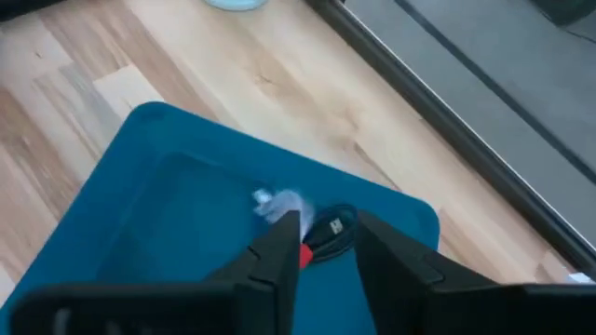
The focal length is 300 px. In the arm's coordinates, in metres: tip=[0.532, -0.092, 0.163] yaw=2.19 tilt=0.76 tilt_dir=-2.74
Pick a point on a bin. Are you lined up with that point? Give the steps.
Bin: pixel (168, 186)
Where the gripper would land if it went straight down: (270, 262)
Error right in the image ≈ -0.096 m
Error up in the image ≈ 0.063 m
Image right, in the arm's axes = (cos(yaw), sin(yaw)) = (cos(2.19), sin(2.19)) = (-0.580, 0.814)
Image up, in the arm's axes = (-sin(yaw), cos(yaw)) = (-0.814, -0.580)
Move = error right * image right + error up * image up = -0.096 * (-0.580, 0.814) + 0.063 * (-0.814, -0.580) = (0.004, -0.115) m
New position = tip + move = (0.532, -0.092) + (0.004, -0.115) = (0.536, -0.207) m
Distance to move = sqrt(0.004^2 + (-0.115)^2) = 0.115 m
Lined up (within 0.02 m)? 0.115 >= 0.02, so no
